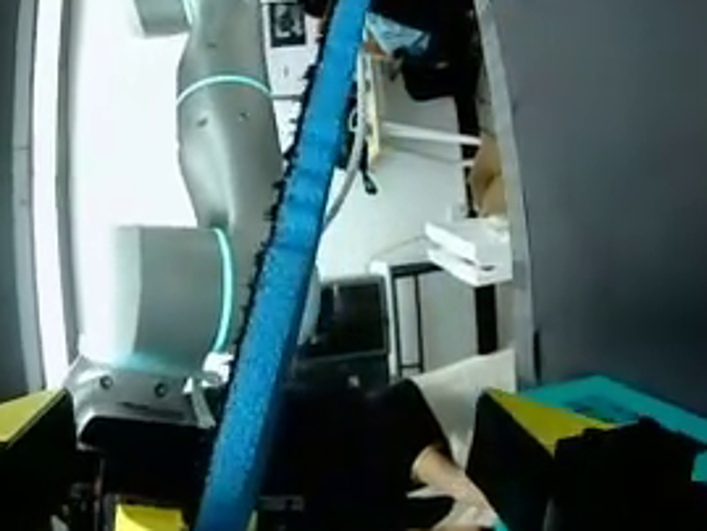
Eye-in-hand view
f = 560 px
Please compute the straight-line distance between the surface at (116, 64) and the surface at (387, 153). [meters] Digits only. 1.69
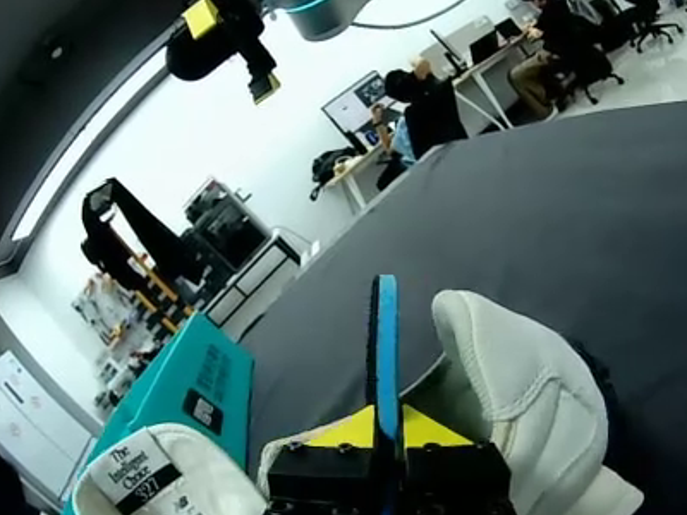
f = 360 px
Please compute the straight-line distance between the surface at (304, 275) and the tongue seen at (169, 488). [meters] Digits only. 0.73
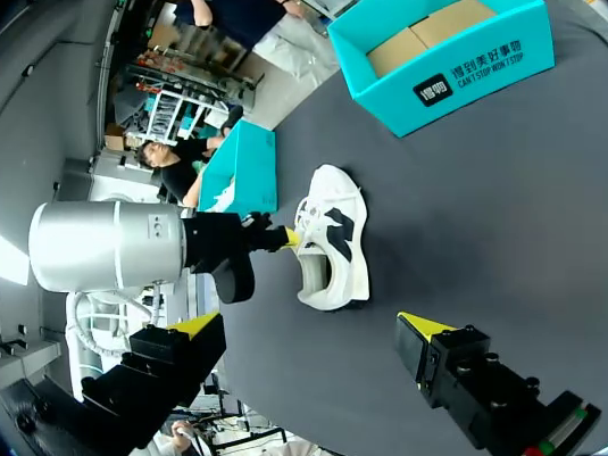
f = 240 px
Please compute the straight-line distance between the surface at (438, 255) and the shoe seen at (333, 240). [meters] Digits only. 0.17
